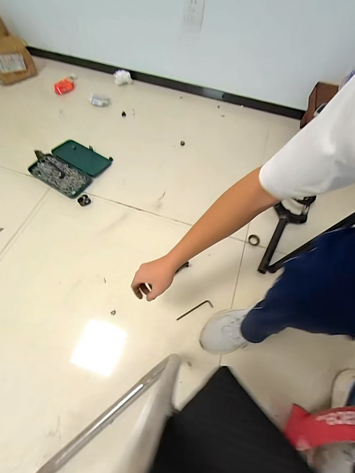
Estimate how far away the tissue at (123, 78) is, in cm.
117.1
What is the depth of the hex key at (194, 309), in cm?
70.8
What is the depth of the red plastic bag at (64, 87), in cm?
111.4
